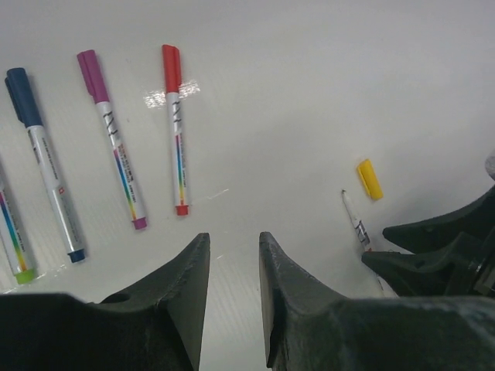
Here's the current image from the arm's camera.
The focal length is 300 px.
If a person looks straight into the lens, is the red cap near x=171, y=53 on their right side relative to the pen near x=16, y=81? no
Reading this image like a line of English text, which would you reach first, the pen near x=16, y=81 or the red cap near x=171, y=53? the pen
